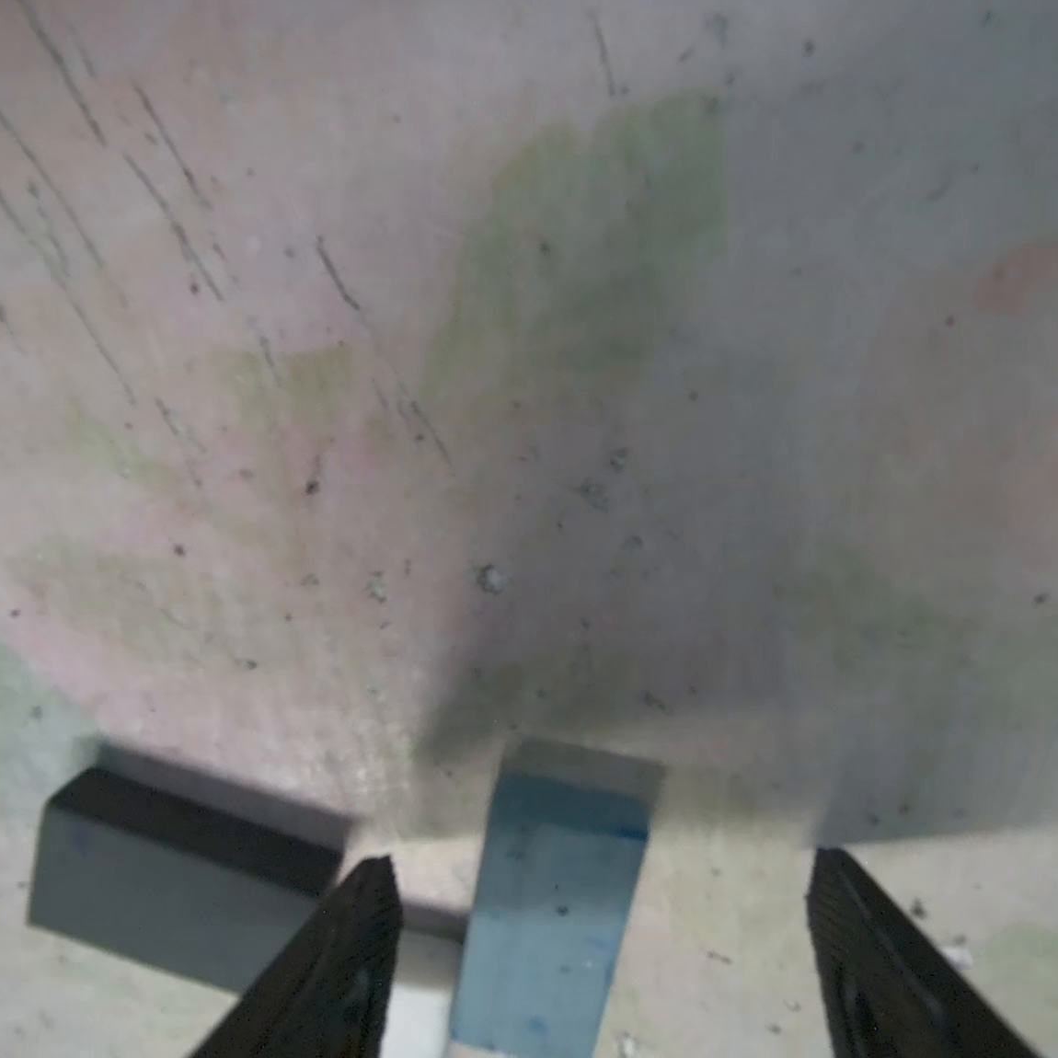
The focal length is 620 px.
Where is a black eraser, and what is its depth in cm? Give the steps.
Pixel: (166, 879)
Edge pixels: (148, 964), (204, 805)
Size in the image = √((204 - 148)² + (964 - 805)²) = 169 px
Actual size ≈ 2.7 cm
Depth = focal length × actual size / size in the image = 620 × 2.7 / 169 = 9.9 cm
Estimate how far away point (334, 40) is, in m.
0.077
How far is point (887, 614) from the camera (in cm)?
9.3
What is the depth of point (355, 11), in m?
0.076
